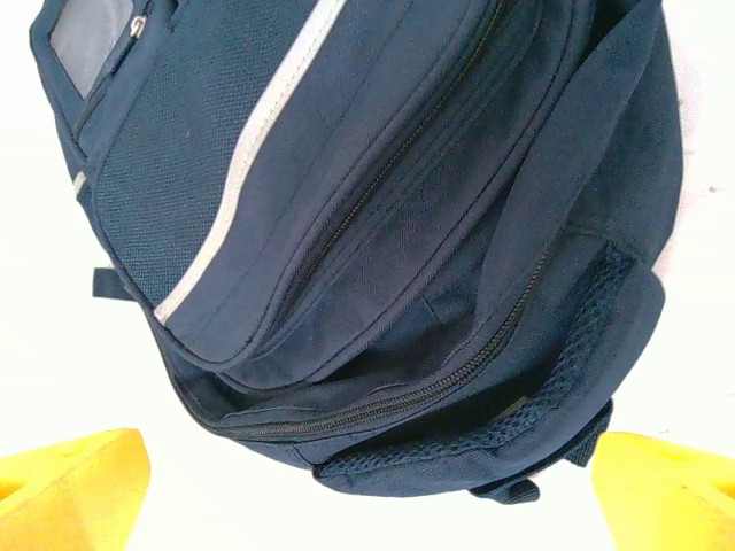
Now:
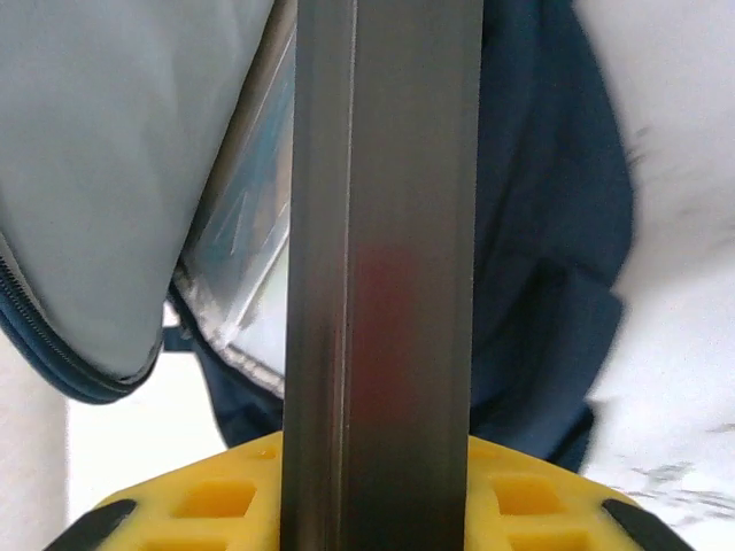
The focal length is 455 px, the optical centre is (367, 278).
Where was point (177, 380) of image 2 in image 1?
[107, 331]
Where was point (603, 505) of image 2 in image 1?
on the gripper
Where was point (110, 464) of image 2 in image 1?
[14, 422]
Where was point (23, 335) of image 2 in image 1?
moved
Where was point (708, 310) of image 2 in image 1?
[723, 287]
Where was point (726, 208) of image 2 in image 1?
out of view
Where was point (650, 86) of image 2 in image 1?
[691, 59]
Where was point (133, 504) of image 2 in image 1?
on the gripper
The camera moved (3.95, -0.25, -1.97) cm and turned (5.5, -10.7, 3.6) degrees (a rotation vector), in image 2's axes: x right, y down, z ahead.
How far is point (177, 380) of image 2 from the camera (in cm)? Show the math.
Same point in image 1: (107, 331)
Lens distortion: small
With the camera's turn undone = (107, 331) rotated by (-5.5, 10.7, -3.6) degrees = (211, 382)
Parallax in x = 211 - 177 = 34 px
Pixels from centre = 211 - 367 = -156 px
Depth = (focal length · move right - pixels from centre · move ahead) / parallax = (455 · 3.95 - (-156) · (-1.97)) / 34 = (1797.25 - 307.32) / 34 = 1489.93 / 34 = 43.8 cm
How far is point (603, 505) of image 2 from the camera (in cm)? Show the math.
Same point in image 1: it moves with the camera, so can't triangulate
Estimated depth ≈ 6.2 cm
